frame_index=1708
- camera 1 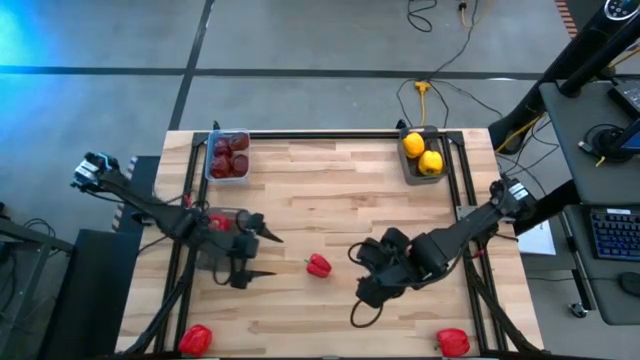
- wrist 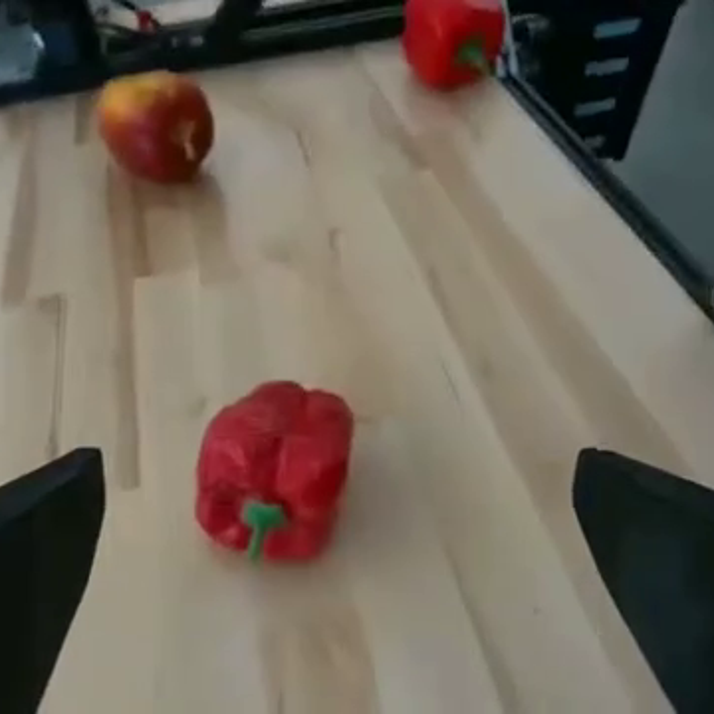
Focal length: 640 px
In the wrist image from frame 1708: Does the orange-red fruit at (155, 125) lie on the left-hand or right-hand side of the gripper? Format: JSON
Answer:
{"value": "left"}
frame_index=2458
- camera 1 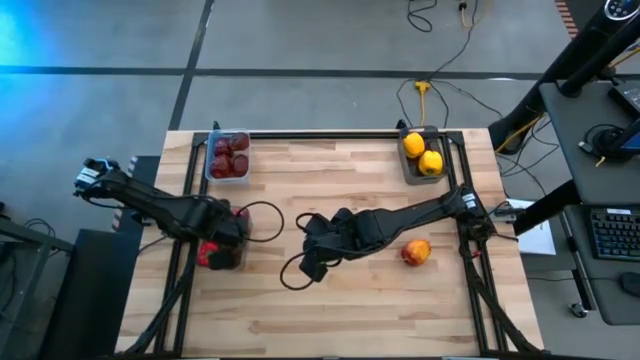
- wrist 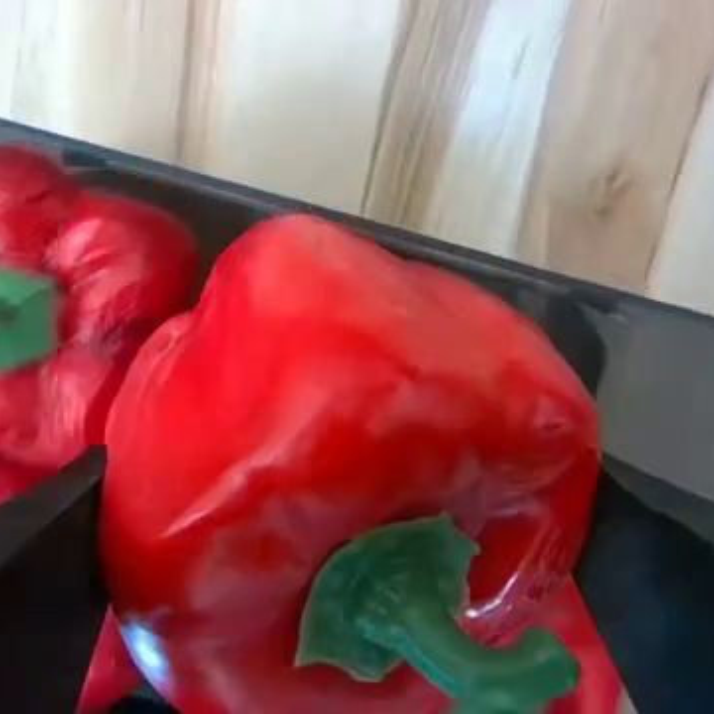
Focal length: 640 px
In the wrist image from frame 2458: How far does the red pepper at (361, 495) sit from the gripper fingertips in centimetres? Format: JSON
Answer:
{"value_cm": 3.5}
